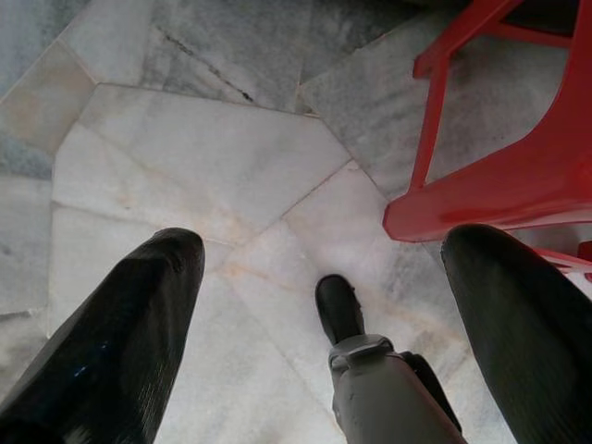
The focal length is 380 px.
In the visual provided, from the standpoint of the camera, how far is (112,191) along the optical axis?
67.8 cm

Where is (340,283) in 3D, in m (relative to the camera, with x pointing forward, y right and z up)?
(0.648, 0.070, -0.103)

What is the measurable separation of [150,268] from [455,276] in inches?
2.89

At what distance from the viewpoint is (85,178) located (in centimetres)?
68.0

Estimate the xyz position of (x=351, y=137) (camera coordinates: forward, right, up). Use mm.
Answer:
(668, 91, 151)

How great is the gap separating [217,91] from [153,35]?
15.9 centimetres

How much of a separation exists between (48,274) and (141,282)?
0.743 meters

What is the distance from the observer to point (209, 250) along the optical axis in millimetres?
669

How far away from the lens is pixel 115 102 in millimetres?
683

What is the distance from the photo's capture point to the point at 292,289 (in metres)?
0.663

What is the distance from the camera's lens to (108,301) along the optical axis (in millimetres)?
65

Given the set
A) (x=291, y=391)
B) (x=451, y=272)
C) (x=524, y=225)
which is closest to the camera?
(x=451, y=272)

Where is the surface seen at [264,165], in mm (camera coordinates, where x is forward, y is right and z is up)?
(671, -63, 102)

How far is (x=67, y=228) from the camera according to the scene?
2.225 feet

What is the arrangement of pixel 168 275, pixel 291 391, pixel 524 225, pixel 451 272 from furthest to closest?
pixel 291 391, pixel 524 225, pixel 451 272, pixel 168 275

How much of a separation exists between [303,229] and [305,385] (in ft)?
0.885

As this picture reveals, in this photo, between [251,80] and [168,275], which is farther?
[251,80]

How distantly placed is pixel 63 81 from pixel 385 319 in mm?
722

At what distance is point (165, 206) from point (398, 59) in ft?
1.605

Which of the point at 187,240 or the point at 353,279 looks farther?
the point at 353,279

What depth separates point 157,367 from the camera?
7.2cm

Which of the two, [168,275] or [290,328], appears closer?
[168,275]

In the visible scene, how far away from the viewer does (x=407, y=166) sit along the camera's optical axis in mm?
664
